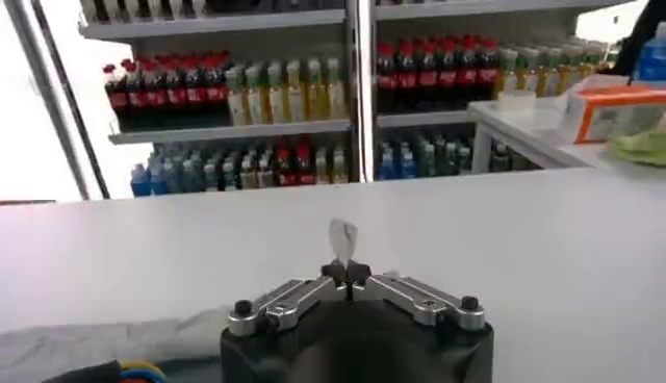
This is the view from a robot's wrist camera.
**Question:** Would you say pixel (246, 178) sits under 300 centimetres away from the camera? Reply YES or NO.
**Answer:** YES

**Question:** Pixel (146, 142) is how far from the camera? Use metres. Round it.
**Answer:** 1.28 metres from the camera.

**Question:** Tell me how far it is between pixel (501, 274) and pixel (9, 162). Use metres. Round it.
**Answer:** I get 2.67 metres.

